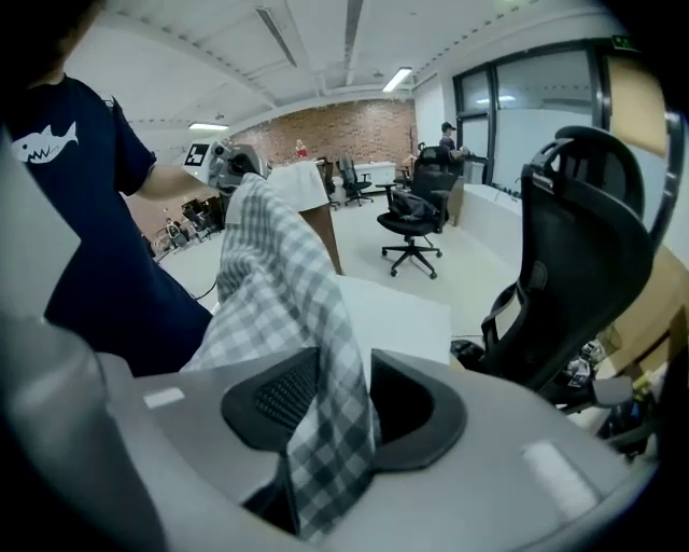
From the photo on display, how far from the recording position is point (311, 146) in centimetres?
352.1

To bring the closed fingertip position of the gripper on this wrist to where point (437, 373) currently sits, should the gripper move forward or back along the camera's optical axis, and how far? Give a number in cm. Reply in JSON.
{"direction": "back", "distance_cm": 4.1}

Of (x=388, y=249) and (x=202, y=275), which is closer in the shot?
(x=388, y=249)

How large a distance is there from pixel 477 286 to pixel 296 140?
4.756 metres

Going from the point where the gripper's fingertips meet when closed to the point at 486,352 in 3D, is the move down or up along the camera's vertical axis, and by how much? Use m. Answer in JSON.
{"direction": "down", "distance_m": 0.283}

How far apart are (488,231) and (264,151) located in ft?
16.671

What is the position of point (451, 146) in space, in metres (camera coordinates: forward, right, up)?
(2.264, 1.975, 2.303)

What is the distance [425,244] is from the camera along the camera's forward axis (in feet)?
5.884

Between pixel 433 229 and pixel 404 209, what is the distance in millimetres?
294

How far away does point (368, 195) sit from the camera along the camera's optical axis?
12.656ft

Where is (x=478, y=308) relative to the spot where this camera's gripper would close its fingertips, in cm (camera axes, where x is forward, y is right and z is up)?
(98.8, 109.6, -26.6)

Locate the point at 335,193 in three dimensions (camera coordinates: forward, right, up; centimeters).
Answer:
(361.8, -23.6, 179.8)

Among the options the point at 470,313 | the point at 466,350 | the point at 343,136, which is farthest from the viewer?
the point at 343,136

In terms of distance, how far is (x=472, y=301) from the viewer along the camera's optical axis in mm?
1164

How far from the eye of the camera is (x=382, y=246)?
1.997 meters

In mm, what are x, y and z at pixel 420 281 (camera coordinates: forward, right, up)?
(1436, 700, -112)

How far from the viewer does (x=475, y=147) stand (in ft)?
6.725

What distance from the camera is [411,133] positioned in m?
3.214

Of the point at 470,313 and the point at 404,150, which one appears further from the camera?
the point at 404,150

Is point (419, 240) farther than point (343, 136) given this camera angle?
No

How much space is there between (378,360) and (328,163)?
4.205 meters

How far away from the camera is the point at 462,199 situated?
1.956 meters

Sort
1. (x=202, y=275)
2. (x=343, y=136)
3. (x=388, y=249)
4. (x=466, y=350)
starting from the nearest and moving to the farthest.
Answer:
(x=466, y=350), (x=388, y=249), (x=202, y=275), (x=343, y=136)

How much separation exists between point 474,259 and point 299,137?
4540 millimetres

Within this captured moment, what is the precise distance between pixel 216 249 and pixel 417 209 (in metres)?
3.596

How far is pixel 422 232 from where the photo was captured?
121.1cm

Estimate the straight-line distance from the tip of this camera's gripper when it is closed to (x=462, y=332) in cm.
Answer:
128.7
